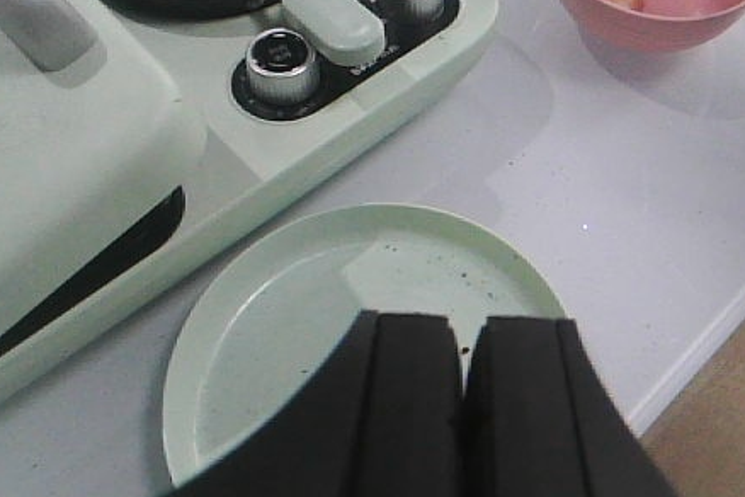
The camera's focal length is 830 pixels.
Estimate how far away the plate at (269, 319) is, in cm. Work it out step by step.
Real span ≈ 16.8 cm
Opposite edges: (165, 382), (502, 241)
Span in pixels = √((502 - 165)² + (382 - 241)²) = 365 px
Distance from the camera = focal length · real span / span in pixels = 830 · 16.8 / 365 = 38.2 cm
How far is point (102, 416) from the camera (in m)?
0.38
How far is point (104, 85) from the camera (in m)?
0.32
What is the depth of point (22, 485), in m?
0.36
